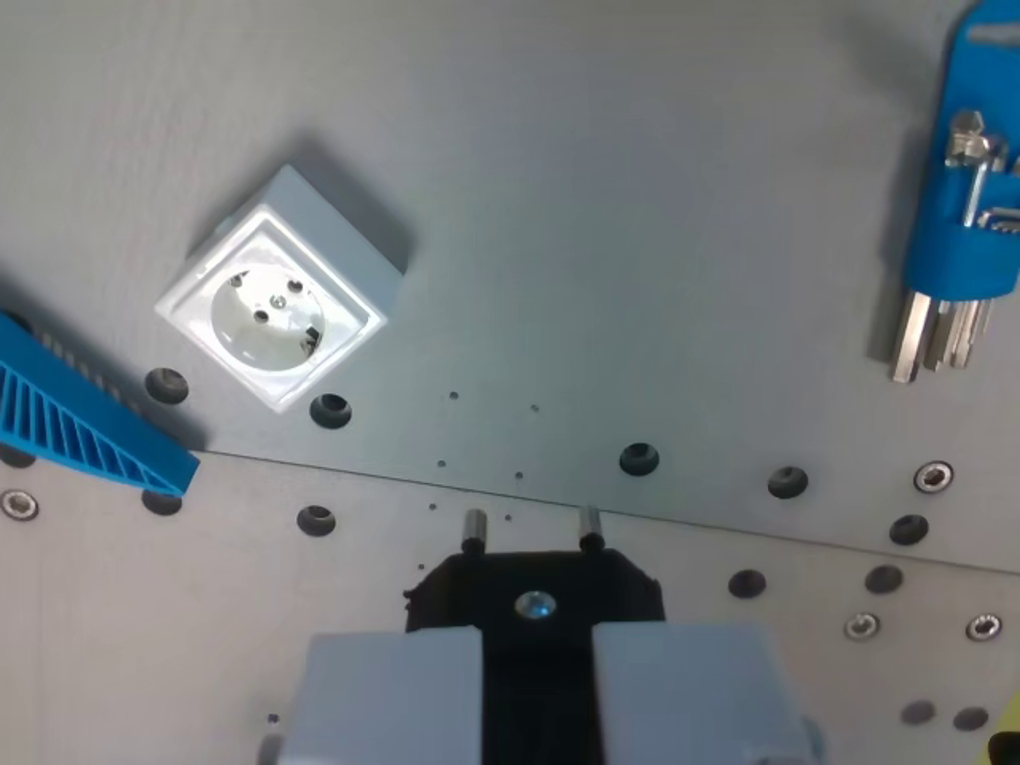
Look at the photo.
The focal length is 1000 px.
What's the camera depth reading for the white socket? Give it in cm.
36.4
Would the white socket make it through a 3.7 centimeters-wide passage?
no
